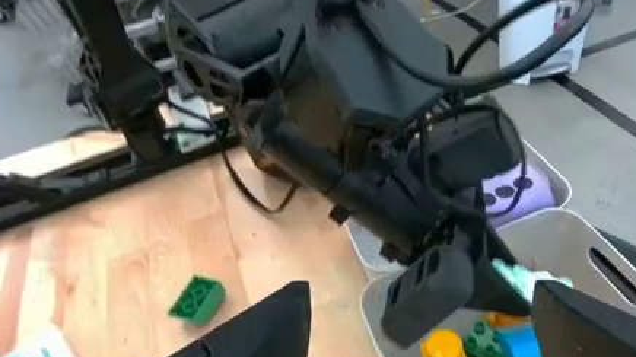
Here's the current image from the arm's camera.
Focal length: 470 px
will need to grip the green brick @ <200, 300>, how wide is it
Approx. 3.9 centimetres
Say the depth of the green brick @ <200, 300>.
Approx. 45.7 centimetres
